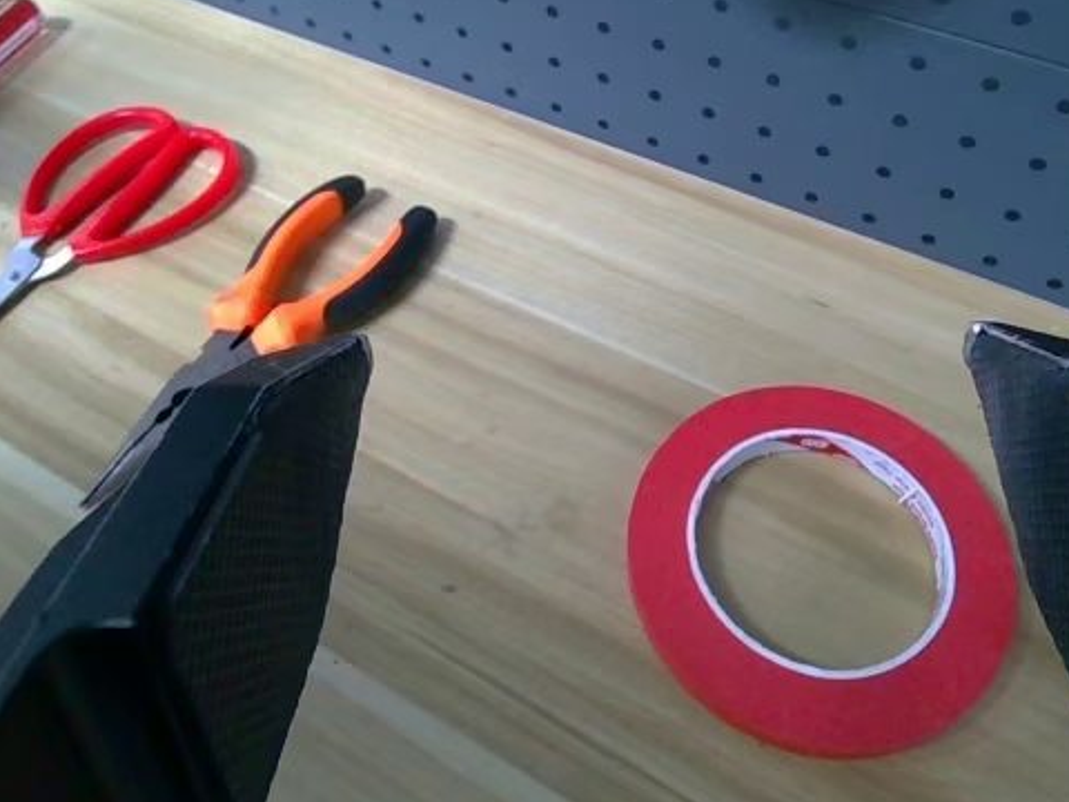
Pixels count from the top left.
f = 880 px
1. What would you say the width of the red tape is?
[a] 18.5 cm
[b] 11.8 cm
[b] 11.8 cm
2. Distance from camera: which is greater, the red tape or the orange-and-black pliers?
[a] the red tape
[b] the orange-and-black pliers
[b] the orange-and-black pliers
